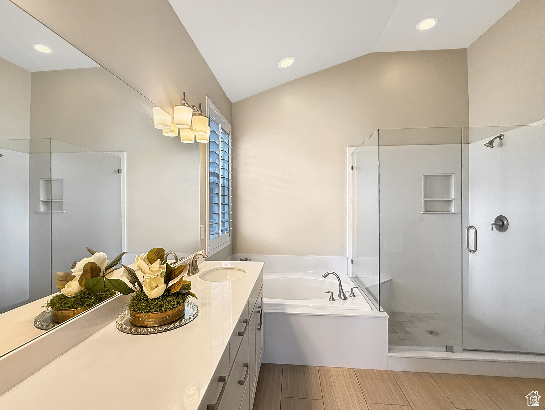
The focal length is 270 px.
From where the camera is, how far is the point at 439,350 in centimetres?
211

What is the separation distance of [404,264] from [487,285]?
666 mm

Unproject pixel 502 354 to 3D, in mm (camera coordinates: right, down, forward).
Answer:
(1756, 1137, 2053)

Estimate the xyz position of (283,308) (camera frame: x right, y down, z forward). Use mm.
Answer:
(88, 834, 2176)

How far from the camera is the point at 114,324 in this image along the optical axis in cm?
102

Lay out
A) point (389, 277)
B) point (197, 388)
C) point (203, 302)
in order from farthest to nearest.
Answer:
point (389, 277)
point (203, 302)
point (197, 388)

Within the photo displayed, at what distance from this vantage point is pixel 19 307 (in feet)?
2.30

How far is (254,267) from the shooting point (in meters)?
1.89

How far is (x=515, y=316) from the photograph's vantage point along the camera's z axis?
2.13 meters

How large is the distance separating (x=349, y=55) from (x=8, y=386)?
132 inches

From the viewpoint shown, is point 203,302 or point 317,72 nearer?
point 203,302

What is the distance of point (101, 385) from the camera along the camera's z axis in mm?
665

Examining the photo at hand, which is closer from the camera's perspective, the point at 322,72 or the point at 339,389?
the point at 339,389

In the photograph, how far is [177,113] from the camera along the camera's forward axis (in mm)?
1609

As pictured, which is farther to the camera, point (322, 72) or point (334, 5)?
point (322, 72)

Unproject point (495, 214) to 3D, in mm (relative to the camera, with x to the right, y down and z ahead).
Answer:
(1778, 74, 2150)

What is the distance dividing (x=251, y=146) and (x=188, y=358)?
2590mm

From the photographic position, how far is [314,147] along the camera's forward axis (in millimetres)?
3023

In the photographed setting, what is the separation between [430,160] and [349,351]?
1.65 m

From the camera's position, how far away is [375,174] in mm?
2324

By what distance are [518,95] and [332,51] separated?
168 centimetres

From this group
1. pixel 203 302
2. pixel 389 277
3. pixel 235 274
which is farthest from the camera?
pixel 389 277

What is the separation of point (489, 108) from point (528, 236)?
131 centimetres
